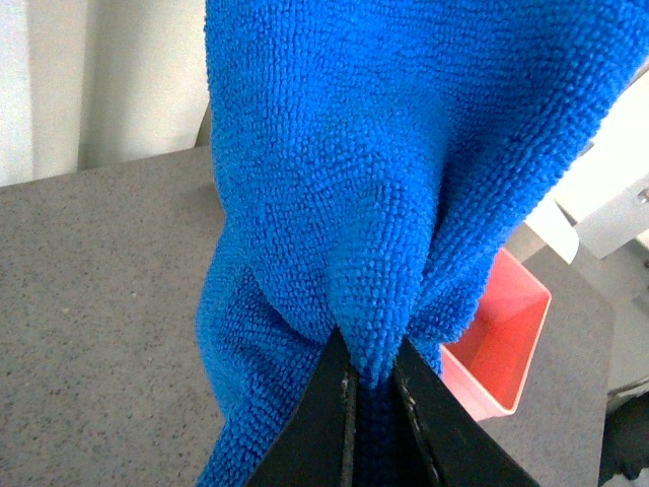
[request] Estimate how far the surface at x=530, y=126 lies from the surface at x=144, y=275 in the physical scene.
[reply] 39.1 centimeters
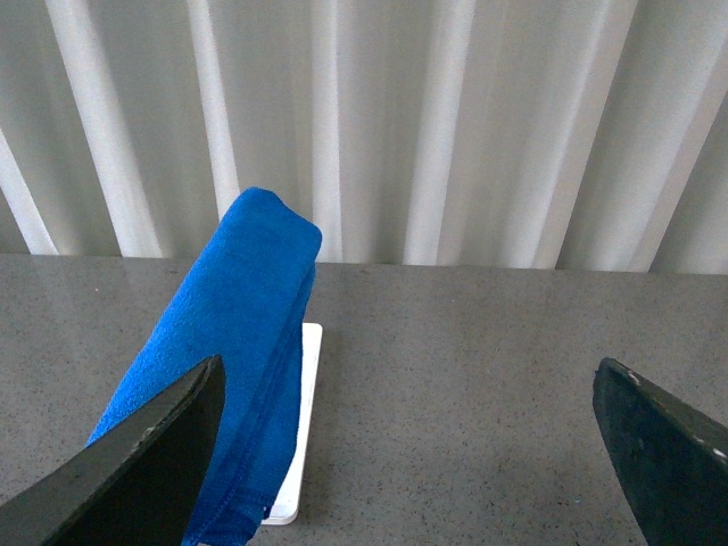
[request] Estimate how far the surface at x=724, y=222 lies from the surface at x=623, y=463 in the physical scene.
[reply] 78.2 centimeters
